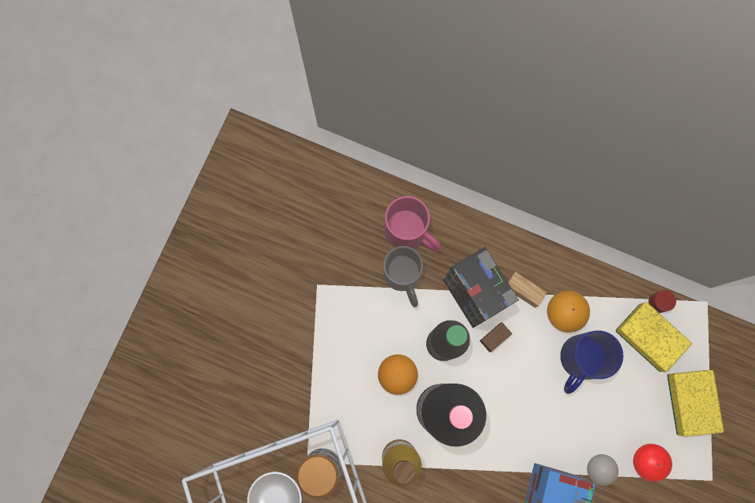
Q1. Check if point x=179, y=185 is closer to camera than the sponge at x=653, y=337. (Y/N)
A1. N

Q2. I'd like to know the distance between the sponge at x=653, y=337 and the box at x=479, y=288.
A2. 0.34 meters

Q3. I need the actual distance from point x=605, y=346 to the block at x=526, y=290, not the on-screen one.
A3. 0.16 meters

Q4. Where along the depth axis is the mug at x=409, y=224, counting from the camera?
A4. 1.38 meters

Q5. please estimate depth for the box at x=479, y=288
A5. 1.21 meters

